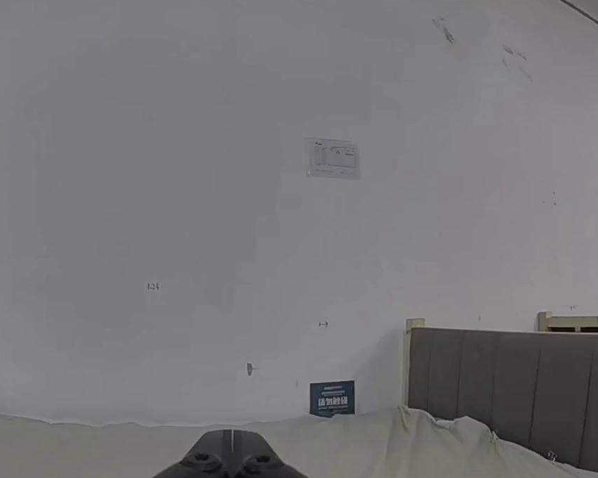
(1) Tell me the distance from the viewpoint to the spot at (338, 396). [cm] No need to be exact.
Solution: 141 centimeters.
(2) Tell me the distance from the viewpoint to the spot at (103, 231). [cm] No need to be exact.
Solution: 127 centimeters.
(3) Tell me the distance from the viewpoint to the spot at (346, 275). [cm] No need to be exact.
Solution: 151 centimeters.
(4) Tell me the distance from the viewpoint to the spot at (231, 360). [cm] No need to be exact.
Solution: 132 centimeters.
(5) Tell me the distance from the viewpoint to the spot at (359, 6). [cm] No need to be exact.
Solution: 179 centimeters.
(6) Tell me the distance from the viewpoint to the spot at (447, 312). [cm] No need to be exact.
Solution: 161 centimeters.
